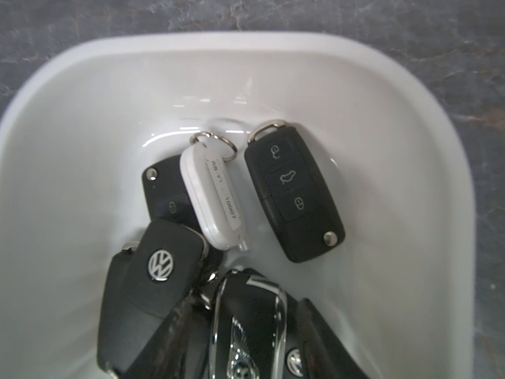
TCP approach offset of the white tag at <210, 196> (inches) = 1.2
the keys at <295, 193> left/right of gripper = right
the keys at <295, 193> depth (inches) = 4.5
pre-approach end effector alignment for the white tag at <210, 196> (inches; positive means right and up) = [-0.7, 1.2]
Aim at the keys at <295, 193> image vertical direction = up
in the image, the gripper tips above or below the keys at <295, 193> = below
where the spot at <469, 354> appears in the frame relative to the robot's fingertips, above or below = below
